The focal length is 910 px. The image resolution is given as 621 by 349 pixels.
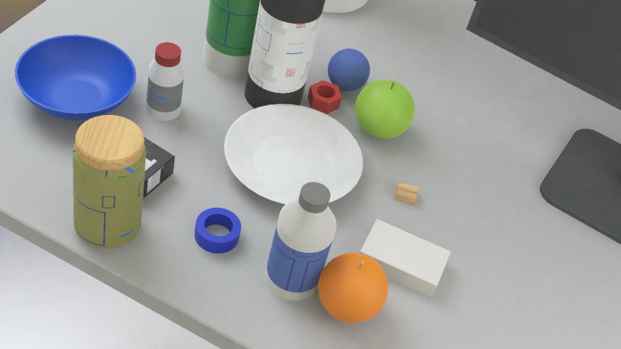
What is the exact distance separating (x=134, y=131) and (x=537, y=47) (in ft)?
1.696

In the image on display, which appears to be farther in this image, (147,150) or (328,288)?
(147,150)

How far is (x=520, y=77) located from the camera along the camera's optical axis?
1.319m

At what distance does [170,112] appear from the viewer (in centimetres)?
112.2

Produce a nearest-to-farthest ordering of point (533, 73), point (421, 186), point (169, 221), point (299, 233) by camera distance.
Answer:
1. point (299, 233)
2. point (169, 221)
3. point (421, 186)
4. point (533, 73)

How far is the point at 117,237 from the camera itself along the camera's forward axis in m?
0.968

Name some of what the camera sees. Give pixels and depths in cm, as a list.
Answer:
- ball (348,69): 118.8 cm
- box (406,257): 102.1 cm
- bottle (165,83): 108.4 cm

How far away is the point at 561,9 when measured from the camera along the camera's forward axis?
108.0 centimetres

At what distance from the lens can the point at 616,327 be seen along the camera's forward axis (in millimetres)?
1036

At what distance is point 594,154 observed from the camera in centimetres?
121.8

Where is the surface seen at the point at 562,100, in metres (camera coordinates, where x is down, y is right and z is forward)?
(-0.106, 0.360, 1.301)

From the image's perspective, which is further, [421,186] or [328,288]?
[421,186]

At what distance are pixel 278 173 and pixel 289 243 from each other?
19.5 cm

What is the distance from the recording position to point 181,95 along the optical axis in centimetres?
112.0

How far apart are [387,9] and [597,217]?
0.455m

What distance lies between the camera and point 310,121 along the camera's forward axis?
3.786 ft

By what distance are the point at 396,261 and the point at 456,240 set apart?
10.5cm

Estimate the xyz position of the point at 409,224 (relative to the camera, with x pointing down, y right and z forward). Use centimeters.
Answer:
(5.9, 11.9, 108.7)
